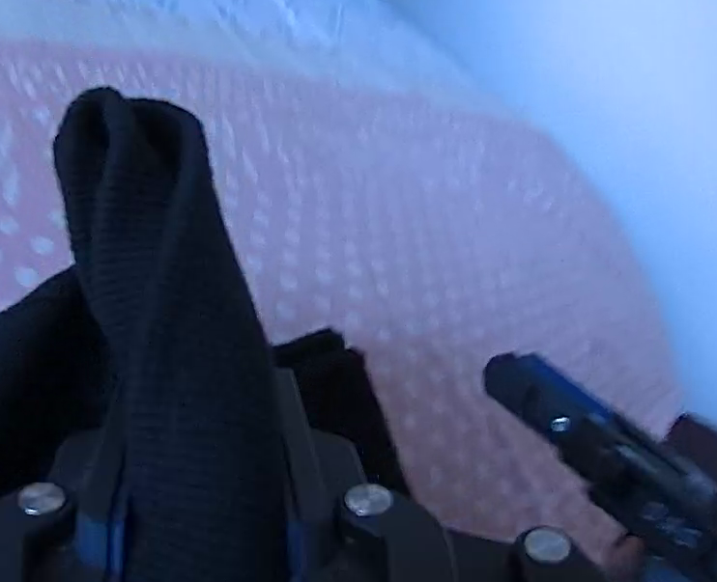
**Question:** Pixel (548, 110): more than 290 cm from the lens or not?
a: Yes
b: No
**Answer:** b

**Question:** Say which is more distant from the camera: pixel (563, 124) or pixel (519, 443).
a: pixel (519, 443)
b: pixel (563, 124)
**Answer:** b

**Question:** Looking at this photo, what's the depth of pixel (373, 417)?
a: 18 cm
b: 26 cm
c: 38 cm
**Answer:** b

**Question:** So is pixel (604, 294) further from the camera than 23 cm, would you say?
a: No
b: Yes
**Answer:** b

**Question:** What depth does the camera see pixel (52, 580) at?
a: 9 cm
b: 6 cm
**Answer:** b

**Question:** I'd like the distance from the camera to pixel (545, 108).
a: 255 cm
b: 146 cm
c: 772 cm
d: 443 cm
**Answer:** b

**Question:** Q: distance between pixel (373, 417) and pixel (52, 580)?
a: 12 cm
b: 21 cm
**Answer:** b

